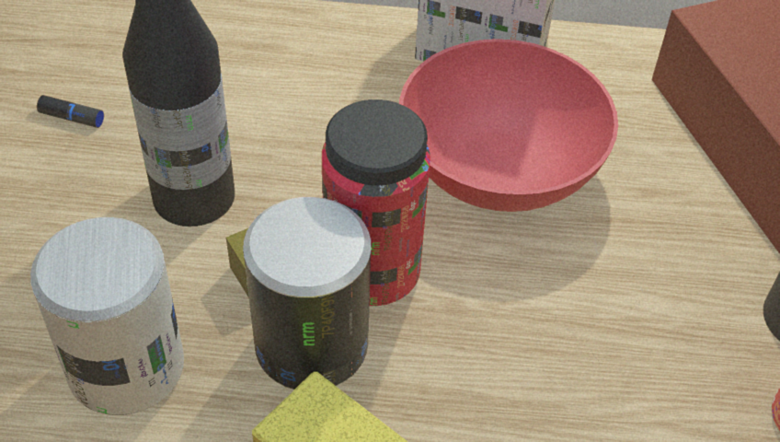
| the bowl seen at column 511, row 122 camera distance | 0.841 meters |
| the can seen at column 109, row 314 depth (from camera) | 0.593 meters |
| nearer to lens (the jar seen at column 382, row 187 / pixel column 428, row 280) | the jar seen at column 382, row 187 |
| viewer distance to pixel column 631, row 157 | 0.830 meters |
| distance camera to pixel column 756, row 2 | 0.839 meters |
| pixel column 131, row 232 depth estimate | 0.627 meters |
